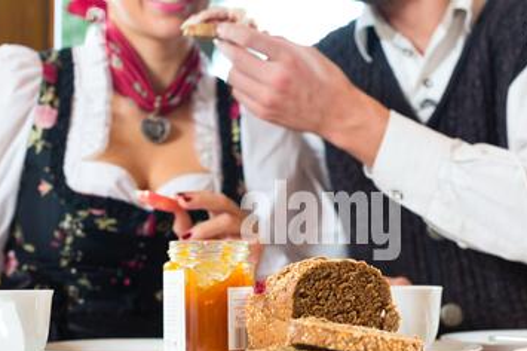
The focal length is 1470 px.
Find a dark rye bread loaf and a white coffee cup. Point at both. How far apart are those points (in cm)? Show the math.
Dark rye bread loaf: at (319, 299), depth ~ 137.8 cm
White coffee cup: at (31, 320), depth ~ 137.2 cm
Gap across the image ~ 26.9 cm
Depth gap = 137.8 - 137.2 = 0.6 cm
Straight-line distance = sqrt(gap across the image**2 + depth gap**2) = sqrt(26.9**2 + 0.6**2) = 26.9 cm
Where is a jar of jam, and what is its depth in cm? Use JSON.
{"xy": [205, 299], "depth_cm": 141.0}
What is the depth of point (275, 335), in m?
1.354
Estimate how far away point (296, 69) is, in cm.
223.0
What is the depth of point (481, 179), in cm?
222.2
